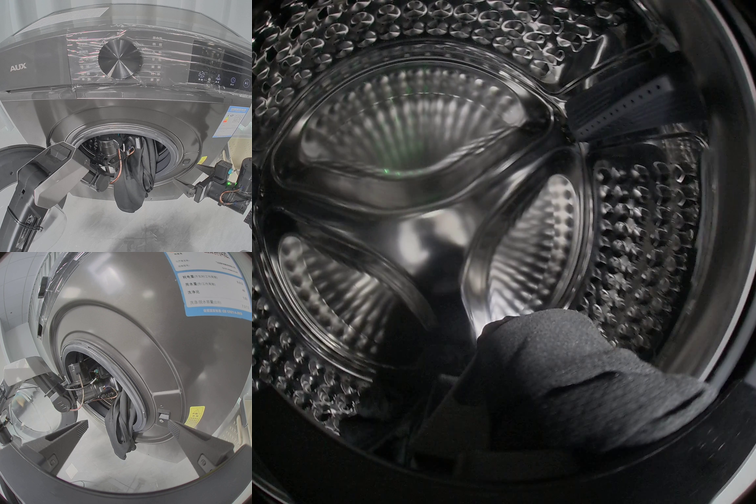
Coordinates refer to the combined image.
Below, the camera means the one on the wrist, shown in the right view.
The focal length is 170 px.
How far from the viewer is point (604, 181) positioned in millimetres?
202

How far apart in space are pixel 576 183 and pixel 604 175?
40 mm

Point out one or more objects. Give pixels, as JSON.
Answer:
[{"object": "steel drum", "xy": [404, 164]}]

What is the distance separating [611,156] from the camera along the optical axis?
0.583ft

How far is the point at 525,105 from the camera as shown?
16.5cm

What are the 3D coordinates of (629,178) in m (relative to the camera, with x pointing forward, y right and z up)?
(0.166, 0.151, 0.088)

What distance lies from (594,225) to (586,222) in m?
0.013

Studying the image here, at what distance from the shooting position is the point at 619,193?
0.614 ft

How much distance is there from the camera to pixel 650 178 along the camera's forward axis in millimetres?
144

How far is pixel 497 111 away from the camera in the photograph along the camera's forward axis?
0.162 meters

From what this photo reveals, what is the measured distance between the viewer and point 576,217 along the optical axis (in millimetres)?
252

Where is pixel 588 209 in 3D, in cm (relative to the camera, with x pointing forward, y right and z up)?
(23.9, 12.7, 6.4)

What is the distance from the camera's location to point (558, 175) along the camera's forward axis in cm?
21.0

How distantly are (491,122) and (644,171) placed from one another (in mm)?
181
